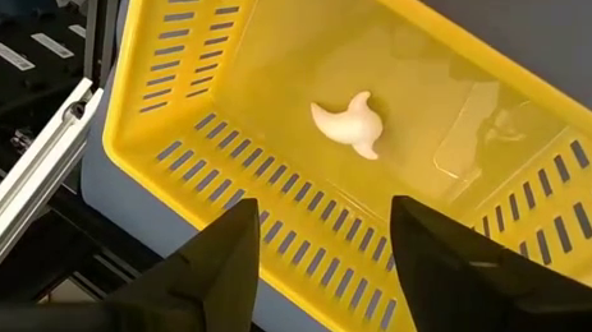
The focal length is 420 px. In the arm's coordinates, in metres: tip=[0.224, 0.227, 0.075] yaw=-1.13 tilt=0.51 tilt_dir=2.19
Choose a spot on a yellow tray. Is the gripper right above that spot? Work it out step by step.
Yellow tray: at (272, 30)
Where the gripper would land: (398, 129)
Offset right in the image ~ -0.055 m
Offset up in the image ~ 0.035 m
Image right, in the arm's axes = (cos(yaw), sin(yaw)) = (cos(-1.13), sin(-1.13)) = (0.427, -0.904)
Image up, in the arm's axes = (-sin(yaw), cos(yaw)) = (0.904, 0.427)
Move = offset right * image right + offset up * image up = -0.055 * (0.427, -0.904) + 0.035 * (0.904, 0.427) = (0.008, 0.065) m
Goal = tip + move = (0.224, 0.227) + (0.008, 0.065) = (0.232, 0.292) m
Length of the move = sqrt(0.008**2 + 0.065**2) = 0.065 m
Lined up (within 0.02 m)? 0.065 >= 0.02, so no
